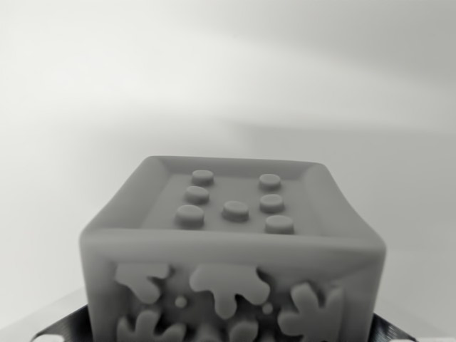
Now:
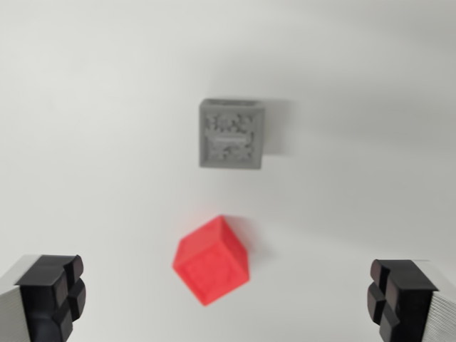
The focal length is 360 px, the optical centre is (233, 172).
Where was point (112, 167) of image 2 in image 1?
out of view
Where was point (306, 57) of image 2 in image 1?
[400, 39]
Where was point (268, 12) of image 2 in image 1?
out of view
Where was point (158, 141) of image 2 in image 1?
[79, 217]
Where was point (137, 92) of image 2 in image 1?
[27, 117]
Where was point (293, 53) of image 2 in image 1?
[371, 31]
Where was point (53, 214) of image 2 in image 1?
out of view
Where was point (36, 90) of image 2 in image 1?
out of view
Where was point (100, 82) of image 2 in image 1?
out of view
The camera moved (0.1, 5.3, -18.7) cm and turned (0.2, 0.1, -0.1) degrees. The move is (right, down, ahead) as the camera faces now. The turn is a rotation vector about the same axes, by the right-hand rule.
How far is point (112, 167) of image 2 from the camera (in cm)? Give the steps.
In image 1: out of view, so can't triangulate
Depth ≈ 36.8 cm
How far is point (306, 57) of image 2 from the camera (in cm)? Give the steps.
In image 1: (400, 39)
Lens distortion: small
Corrected for the turn = (400, 39) rotated by (-0.2, -0.1, 0.1) degrees = (399, 41)
Parallax in x = 399 - 306 = 93 px
Pixels from centre = 399 - 233 = 166 px
Depth = (focal length × move right - pixels from centre × move ahead) / parallax = (360 × 0.1 - 166 × (-18.7)) / 93 = (36 - (-3104.2)) / 93 = 3140.2 / 93 = 33.8 cm
